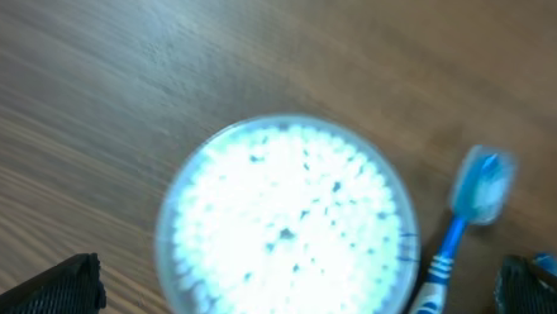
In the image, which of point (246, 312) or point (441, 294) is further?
point (441, 294)

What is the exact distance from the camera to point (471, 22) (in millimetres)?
203

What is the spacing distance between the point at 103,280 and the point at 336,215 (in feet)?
0.475

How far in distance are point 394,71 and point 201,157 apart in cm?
12.1

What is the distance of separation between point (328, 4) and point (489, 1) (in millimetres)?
84

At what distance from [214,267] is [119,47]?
5.31 inches

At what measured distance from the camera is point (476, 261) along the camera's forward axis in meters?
0.209

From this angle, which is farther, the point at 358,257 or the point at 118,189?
the point at 118,189

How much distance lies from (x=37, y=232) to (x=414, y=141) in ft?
0.651

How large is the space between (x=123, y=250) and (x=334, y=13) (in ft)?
0.533

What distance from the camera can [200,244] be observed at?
0.134 meters

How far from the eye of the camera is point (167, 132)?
0.213 metres

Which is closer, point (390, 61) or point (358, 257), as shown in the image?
point (358, 257)

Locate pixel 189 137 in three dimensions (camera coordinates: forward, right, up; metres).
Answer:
(0.213, -0.045, 0.010)

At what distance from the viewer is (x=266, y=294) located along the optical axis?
0.135 m

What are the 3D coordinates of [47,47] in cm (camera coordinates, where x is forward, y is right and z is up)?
(21.4, -11.9, 5.7)

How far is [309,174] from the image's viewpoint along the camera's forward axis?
0.427ft

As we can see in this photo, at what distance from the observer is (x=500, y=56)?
0.668 feet

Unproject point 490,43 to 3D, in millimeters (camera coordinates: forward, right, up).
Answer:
(203, 110, 59)

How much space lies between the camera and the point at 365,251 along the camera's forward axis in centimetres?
13.2

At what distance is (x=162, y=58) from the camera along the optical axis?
0.694 ft
